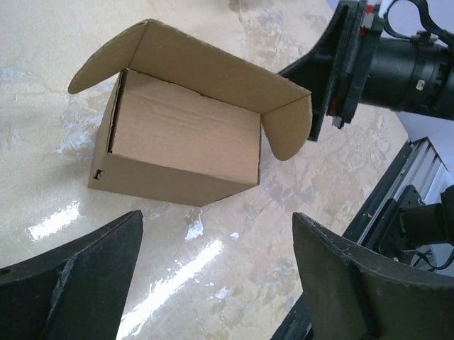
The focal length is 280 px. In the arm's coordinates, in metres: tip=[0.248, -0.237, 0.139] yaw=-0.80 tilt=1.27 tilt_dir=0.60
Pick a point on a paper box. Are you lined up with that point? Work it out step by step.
Paper box: pixel (181, 145)
Spot straight below the gripper: (150, 245)
Offset right in the picture ≈ -0.013 m (measured in the arm's xy plane; from this camera angle, the point appears right of the landing spot)
Offset up in the picture ≈ 0.052 m
Picture right, in the arm's axes = (cos(yaw), sin(yaw)) = (cos(-0.80), sin(-0.80)) = (0.697, -0.717)
Picture up, in the arm's axes = (-sin(yaw), cos(yaw)) = (0.717, 0.697)
Move = offset right · picture right + offset up · picture up = -0.013 · (0.697, -0.717) + 0.052 · (0.717, 0.697) = (0.028, 0.046) m
Goal = tip + move = (0.248, -0.237) + (0.028, 0.046) = (0.276, -0.191) m
Length of the move = √(0.028² + 0.046²) = 0.054 m
Lined up (within 0.02 m)? 0.054 ≥ 0.02, so no
